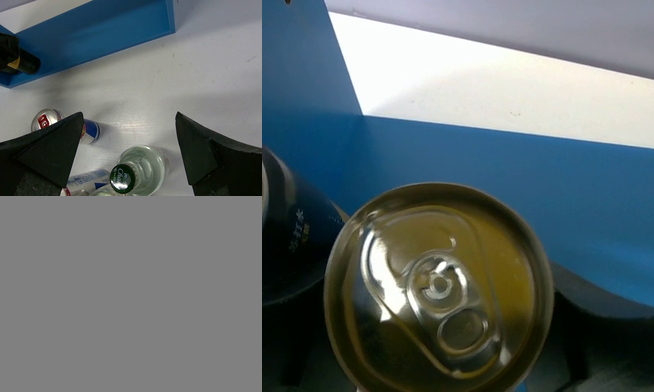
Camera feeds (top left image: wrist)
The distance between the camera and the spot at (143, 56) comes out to 15.0 in.
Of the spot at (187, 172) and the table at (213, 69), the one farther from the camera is the table at (213, 69).
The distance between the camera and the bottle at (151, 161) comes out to 7.7 in.
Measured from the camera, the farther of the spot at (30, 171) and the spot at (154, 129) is the spot at (154, 129).
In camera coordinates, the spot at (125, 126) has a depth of 13.6 in.
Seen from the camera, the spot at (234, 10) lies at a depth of 13.8 in.
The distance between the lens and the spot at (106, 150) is 13.5 in.
